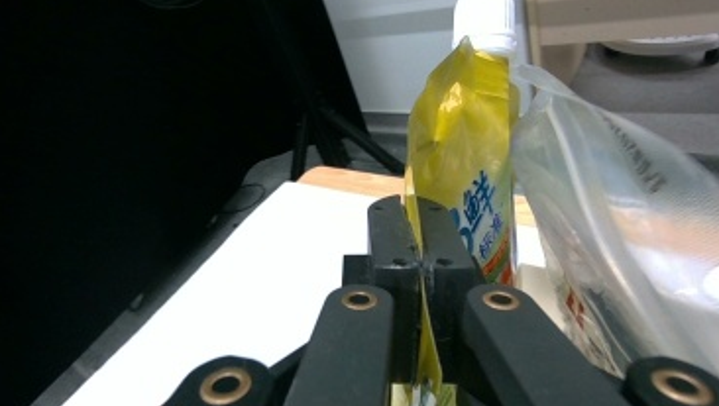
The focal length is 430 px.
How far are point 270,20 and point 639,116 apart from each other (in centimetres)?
122.3

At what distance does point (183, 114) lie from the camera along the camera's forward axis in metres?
1.462

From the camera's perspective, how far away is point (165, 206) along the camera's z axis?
1.507 m

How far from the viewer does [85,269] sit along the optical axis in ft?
4.433

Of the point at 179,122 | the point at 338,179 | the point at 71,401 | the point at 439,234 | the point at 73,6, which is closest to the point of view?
the point at 439,234

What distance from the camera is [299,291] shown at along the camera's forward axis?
0.474 meters

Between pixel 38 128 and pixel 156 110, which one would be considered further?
pixel 156 110

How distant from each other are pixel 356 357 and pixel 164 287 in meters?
1.694

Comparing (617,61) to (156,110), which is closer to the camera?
(156,110)

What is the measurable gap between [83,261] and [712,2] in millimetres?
1869

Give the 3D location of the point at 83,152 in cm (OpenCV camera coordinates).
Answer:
(-81.2, -15.0, 125.9)

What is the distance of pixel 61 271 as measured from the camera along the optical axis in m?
1.298

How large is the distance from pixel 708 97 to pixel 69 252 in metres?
2.041

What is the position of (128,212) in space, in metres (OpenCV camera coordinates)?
(-0.760, 0.033, 1.411)

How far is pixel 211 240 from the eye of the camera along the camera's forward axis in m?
1.662

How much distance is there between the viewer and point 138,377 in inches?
18.10

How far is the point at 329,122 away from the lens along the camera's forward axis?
158.0 cm
